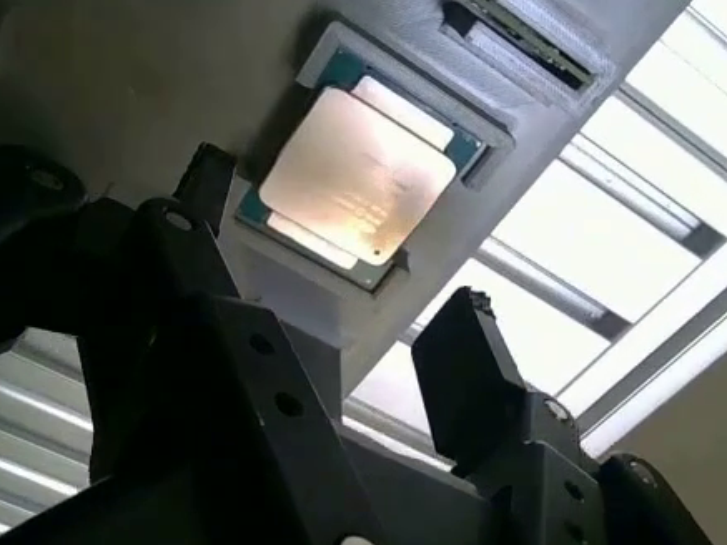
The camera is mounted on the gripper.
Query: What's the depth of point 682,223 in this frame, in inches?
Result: The camera is 8.4 in from point 682,223.
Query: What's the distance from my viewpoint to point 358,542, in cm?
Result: 6.4 cm.
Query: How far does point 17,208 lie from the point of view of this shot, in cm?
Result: Its depth is about 8.9 cm.
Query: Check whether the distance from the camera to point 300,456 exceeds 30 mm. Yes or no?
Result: Yes.
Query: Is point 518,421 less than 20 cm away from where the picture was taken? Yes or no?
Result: Yes.
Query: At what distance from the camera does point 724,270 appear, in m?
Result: Roughly 0.223 m from the viewpoint.
